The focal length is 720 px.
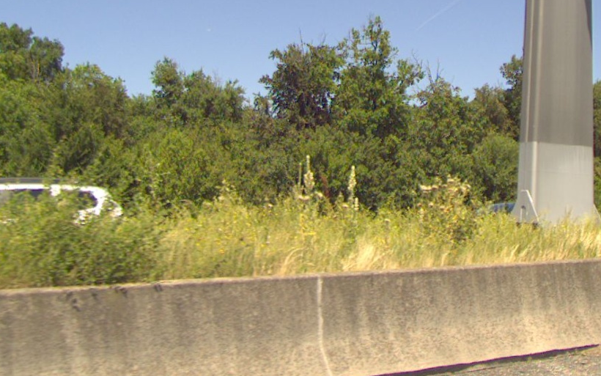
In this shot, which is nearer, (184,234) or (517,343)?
(184,234)

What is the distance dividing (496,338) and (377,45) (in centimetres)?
5476

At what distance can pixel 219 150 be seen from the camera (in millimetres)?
49382

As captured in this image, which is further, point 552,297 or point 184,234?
point 552,297

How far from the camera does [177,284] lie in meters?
4.78

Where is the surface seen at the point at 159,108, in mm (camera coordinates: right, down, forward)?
(-11376, -6179, 58544)

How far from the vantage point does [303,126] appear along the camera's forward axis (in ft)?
171

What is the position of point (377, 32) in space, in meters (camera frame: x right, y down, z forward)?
(6.25, -12.02, 57.94)

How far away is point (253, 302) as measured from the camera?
507cm

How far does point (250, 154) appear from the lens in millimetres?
48375

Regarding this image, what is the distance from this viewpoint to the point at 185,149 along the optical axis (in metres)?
46.7

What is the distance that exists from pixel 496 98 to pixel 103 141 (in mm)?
41135

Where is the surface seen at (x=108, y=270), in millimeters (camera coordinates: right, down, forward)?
(-1245, 509, 4708)

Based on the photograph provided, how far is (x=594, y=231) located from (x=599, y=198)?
4216 millimetres

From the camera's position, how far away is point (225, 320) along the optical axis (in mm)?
4948

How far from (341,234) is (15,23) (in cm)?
7602

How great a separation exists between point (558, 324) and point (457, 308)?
1180 millimetres

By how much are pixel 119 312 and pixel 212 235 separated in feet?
3.36

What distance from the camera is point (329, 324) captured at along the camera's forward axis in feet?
17.5

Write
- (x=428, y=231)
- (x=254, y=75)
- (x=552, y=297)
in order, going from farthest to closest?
1. (x=254, y=75)
2. (x=428, y=231)
3. (x=552, y=297)

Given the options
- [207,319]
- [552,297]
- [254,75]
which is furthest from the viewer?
[254,75]

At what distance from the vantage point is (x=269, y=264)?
215 inches
